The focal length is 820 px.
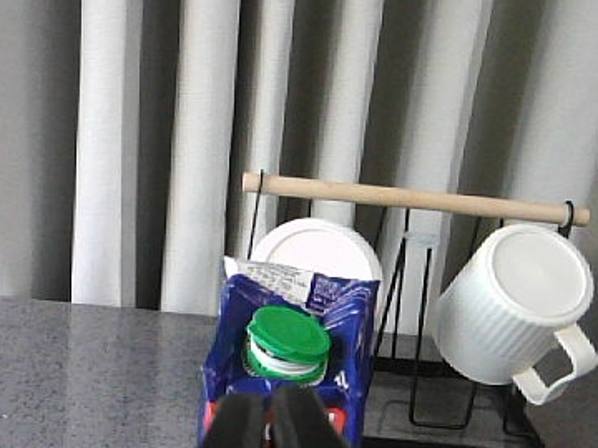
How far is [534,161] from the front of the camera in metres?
0.717

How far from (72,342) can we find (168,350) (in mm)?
79

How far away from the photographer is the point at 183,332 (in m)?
0.710

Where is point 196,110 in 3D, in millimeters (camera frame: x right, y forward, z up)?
(-86, 686, 95)

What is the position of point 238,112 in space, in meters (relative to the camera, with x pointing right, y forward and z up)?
(-0.052, 0.703, 0.096)

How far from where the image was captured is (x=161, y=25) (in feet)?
2.283

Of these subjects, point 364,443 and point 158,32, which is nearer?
point 364,443

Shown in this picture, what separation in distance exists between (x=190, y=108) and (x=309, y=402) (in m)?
0.593

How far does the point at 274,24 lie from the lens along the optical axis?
0.668 meters

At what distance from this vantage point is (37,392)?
0.592m

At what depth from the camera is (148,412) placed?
0.584m

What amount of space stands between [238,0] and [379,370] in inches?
12.75

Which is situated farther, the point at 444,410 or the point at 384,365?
the point at 384,365

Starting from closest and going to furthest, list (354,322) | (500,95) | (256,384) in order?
(256,384)
(354,322)
(500,95)

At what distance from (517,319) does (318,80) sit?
29.7cm

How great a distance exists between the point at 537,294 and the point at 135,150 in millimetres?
369

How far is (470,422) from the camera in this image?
60.8cm

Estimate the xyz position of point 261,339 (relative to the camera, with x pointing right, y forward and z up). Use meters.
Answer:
(-0.013, 0.281, -0.040)

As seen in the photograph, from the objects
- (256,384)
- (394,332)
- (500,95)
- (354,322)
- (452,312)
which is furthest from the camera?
(500,95)

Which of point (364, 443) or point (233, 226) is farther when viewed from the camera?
point (233, 226)

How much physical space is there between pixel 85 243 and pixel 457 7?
0.378 metres

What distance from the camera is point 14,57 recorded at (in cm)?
68.5

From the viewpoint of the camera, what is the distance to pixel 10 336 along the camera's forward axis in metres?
0.668
